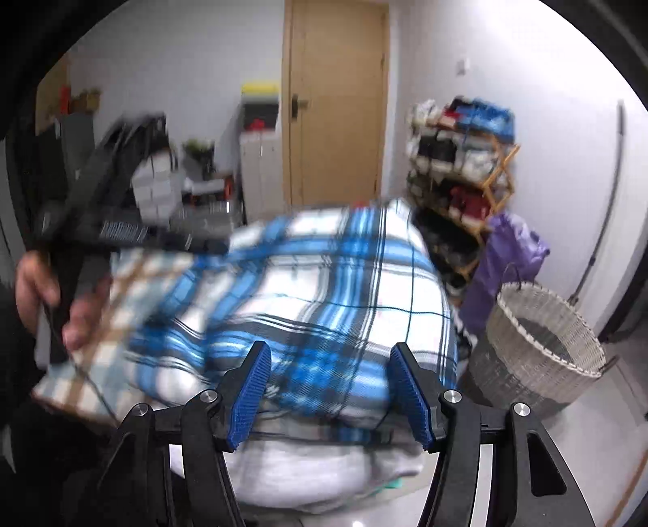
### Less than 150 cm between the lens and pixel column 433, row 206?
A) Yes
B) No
A

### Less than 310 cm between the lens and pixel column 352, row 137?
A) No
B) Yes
B

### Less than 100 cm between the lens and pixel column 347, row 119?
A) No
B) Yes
A

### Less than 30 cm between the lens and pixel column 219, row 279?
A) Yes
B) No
A

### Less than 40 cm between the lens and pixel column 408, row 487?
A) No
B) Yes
B

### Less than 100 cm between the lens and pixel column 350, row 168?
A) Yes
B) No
B

